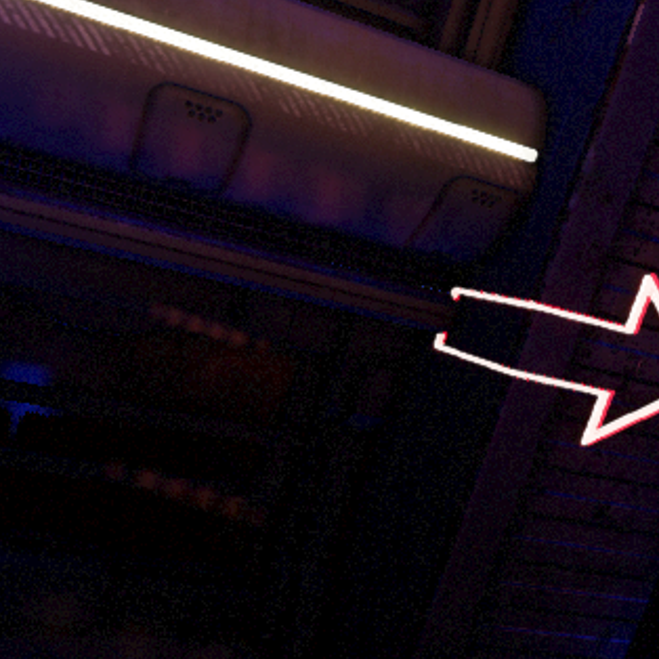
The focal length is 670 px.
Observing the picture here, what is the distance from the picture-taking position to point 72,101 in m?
3.59

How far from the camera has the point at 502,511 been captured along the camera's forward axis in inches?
181

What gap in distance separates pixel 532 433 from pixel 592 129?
1.82 m

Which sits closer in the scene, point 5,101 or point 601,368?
point 5,101

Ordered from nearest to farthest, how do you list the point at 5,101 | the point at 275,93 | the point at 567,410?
the point at 5,101 < the point at 275,93 < the point at 567,410

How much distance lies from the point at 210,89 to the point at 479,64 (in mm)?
2154

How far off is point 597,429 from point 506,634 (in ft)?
5.35

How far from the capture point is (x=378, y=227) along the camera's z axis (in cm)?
459

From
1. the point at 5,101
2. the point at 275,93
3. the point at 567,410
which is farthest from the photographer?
the point at 567,410

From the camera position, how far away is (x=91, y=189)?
4.05m

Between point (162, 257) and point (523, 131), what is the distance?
2375mm

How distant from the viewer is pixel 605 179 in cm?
440

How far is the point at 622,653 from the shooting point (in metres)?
5.54

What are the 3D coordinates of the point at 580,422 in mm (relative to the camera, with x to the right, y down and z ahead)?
(1640, 671, 4964)

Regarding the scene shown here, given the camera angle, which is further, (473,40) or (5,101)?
(473,40)

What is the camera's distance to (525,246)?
460cm

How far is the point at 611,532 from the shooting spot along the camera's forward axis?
5256mm

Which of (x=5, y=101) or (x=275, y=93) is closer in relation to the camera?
(x=5, y=101)

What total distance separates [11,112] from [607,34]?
3.43m

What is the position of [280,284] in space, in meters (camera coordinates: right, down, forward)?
(-0.36, -0.28, 4.51)

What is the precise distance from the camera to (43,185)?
3.93 metres

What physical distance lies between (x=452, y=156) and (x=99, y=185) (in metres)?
2.16

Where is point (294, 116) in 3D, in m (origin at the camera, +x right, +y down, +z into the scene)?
(-0.24, -1.19, 4.00)
